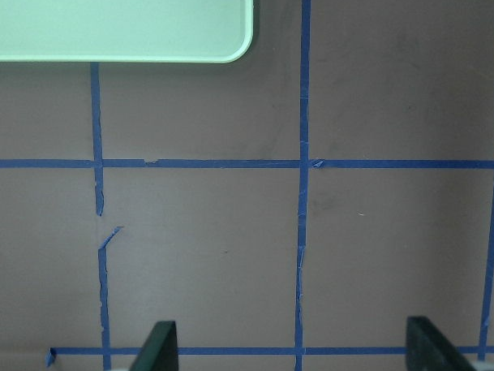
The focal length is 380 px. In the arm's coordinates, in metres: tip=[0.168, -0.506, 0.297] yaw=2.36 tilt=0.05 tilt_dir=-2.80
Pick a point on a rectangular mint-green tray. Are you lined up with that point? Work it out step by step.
Rectangular mint-green tray: pixel (132, 28)
Going straight down, the gripper lands at: (268, 225)
Gap right in the image ≈ -0.148 m
Gap up in the image ≈ 0.227 m
Image right, in the arm's axes = (cos(yaw), sin(yaw)) = (cos(2.36), sin(2.36)) = (-0.710, 0.704)
Image up, in the arm's axes = (-sin(yaw), cos(yaw)) = (-0.704, -0.710)
Move = gap right * image right + gap up * image up = -0.148 * (-0.710, 0.704) + 0.227 * (-0.704, -0.710) = (-0.055, -0.265) m
Target = tip + move = (0.168, -0.506) + (-0.055, -0.265) = (0.113, -0.771) m
Length of the move = sqrt((-0.055)^2 + (-0.265)^2) = 0.271 m
Lined up (within 0.02 m)? 0.271 >= 0.02, so no
